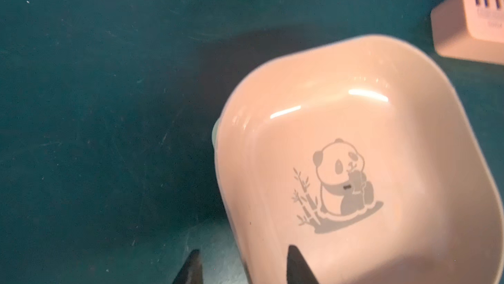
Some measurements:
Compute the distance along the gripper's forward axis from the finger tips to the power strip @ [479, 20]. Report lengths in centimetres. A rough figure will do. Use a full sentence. Along the tool axis, the power strip @ [479, 20] sits beyond the tool tip by 15 centimetres.
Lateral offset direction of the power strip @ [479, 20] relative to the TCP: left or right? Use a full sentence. The power strip @ [479, 20] is positioned to the gripper's right.
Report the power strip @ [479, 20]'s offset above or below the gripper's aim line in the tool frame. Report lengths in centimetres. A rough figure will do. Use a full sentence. For the arm to point straight at the power strip @ [479, 20], its up/down shift in the gripper's own frame is 7 centimetres up.
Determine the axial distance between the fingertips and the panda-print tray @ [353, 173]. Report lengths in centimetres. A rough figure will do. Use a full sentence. Moving straight along its axis, the tool tip reaches the level of the panda-print tray @ [353, 173] after 7 centimetres.
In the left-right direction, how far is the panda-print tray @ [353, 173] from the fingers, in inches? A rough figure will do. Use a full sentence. The left/right gap between the gripper fingers and the panda-print tray @ [353, 173] measures 3 inches to the right.
